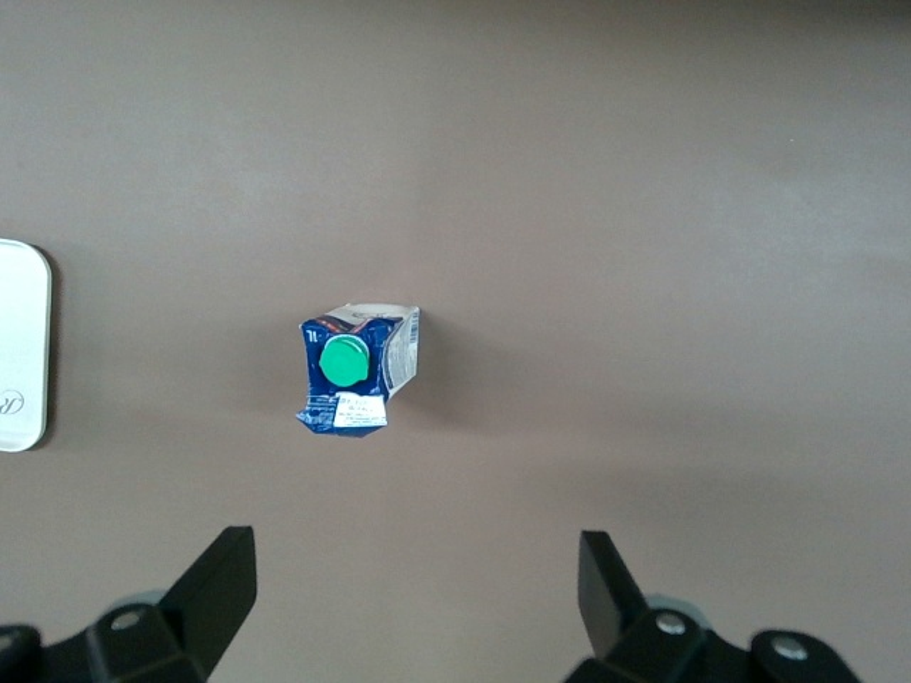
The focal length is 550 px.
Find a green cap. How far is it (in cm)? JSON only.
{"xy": [346, 355], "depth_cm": 35.7}
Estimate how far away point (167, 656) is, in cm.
9.7
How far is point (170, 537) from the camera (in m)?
0.596
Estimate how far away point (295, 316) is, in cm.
56.1
